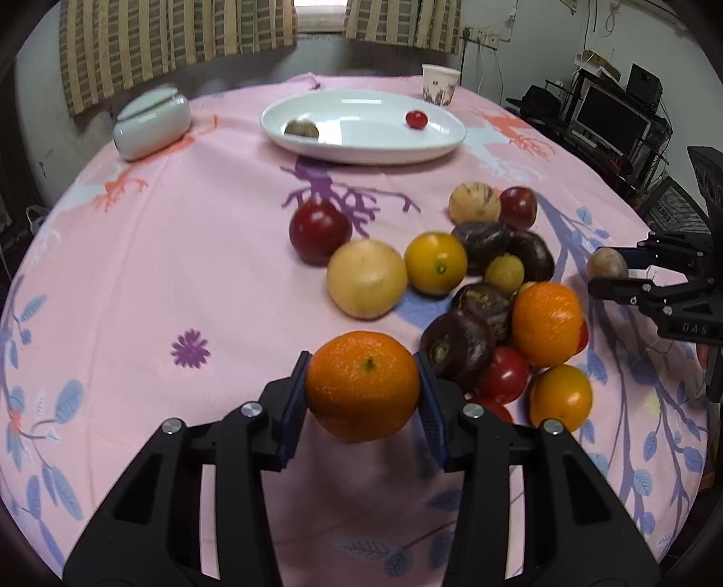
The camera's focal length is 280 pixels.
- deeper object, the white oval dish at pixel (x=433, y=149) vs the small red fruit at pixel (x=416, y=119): The small red fruit.
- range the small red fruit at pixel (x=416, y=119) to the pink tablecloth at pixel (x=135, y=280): 36.6 cm.
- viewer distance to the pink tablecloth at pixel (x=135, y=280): 15.7 cm.
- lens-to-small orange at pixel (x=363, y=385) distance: 8.9 cm.
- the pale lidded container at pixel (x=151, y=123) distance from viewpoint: 25.7 cm.
